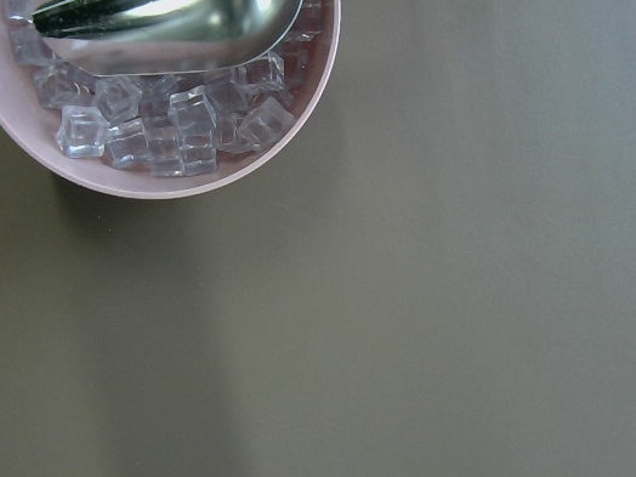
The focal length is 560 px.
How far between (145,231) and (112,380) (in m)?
0.107

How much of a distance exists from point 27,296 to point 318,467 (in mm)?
237

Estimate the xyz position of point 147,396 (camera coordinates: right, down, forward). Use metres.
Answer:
(-0.120, 0.111, 0.395)

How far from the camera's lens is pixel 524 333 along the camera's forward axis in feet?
1.334

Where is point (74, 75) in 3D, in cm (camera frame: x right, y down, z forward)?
(-14.4, -9.6, 32.8)

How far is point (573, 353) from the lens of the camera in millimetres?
409

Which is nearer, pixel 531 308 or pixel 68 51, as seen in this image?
pixel 68 51

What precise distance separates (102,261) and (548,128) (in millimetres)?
329

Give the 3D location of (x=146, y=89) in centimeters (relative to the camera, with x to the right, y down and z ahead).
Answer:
(-10.2, -8.9, 32.9)

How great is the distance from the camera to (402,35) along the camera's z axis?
1.292 feet

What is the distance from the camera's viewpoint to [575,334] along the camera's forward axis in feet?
1.340

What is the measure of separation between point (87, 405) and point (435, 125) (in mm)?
314

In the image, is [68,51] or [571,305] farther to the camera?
[571,305]

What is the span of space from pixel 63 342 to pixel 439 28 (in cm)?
34.4

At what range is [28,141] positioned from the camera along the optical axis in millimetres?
298

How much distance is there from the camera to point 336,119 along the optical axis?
0.394 metres

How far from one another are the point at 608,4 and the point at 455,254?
211 millimetres

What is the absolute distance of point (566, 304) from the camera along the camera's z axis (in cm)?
40.7

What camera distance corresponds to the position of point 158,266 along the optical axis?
39.2 cm

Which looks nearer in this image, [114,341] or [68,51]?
[68,51]

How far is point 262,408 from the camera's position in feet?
1.311
